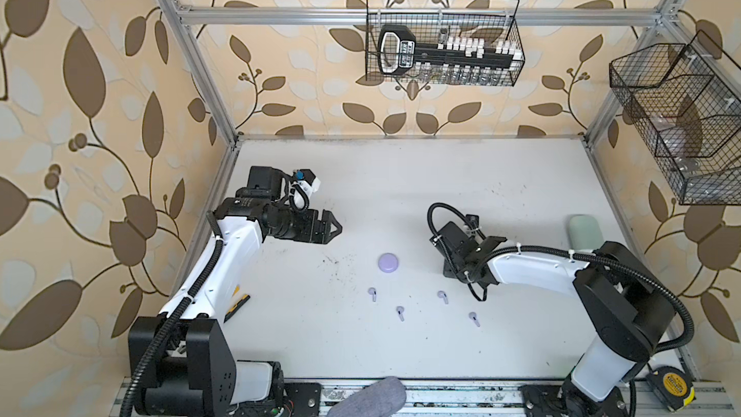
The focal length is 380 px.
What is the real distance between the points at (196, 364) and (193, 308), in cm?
6.1
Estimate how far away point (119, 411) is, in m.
0.363
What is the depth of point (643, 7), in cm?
92.9
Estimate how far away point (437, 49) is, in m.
0.837
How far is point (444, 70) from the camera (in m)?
0.879
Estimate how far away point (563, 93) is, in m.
1.128
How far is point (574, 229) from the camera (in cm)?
97.8
